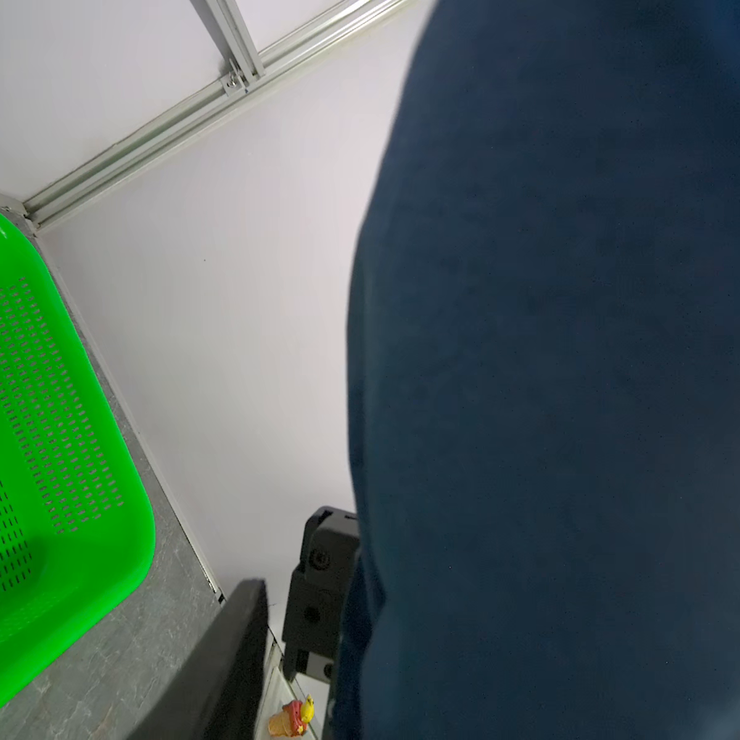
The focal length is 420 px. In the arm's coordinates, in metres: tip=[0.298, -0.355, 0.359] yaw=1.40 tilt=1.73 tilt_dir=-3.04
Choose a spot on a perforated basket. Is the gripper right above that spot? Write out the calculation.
Perforated basket: at (105, 411)
Going straight down, the gripper lands: left of the image
Error right in the image ≈ -0.082 m (measured parallel to the ground, though from here the point appears right of the landing spot)
Error up in the image ≈ 0.328 m
Image right, in the arm's axes = (cos(yaw), sin(yaw)) = (cos(1.40), sin(1.40)) = (0.170, 0.985)
Image up, in the arm's axes = (-sin(yaw), cos(yaw)) = (-0.985, 0.170)
Move = error right × image right + error up × image up = -0.082 × (0.170, 0.985) + 0.328 × (-0.985, 0.170) = (-0.337, -0.025) m
New position = tip + move = (0.298, -0.355) + (-0.337, -0.025) = (-0.039, -0.380) m
Length of the move = √((-0.337)² + (-0.025)²) = 0.338 m
Lined up (within 0.02 m)? 0.338 ≥ 0.02, so no
